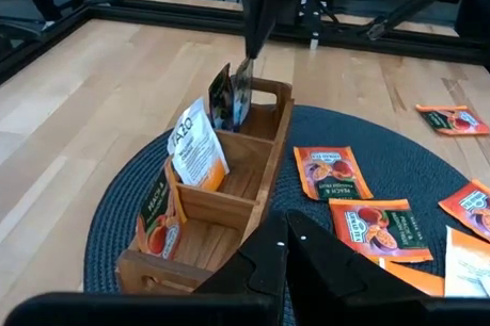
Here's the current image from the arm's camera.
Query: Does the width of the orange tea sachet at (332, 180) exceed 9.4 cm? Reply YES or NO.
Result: NO
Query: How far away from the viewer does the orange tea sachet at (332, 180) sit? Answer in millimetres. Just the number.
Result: 348
